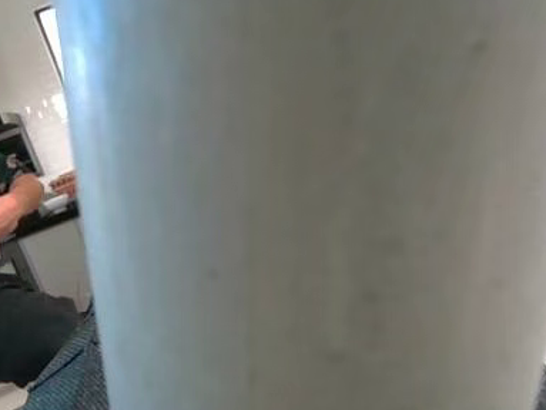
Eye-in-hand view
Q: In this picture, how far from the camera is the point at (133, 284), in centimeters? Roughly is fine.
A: The point at (133, 284) sits about 5 centimeters away.
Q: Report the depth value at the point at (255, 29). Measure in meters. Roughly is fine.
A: The point at (255, 29) sits about 0.04 meters away.
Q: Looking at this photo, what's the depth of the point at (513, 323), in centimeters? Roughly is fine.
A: Looks like 5 centimeters.
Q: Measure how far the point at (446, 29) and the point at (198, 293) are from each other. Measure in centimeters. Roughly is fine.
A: Close to 3 centimeters.
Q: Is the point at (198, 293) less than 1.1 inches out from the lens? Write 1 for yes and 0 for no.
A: 0
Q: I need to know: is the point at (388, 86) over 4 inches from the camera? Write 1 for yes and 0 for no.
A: 0
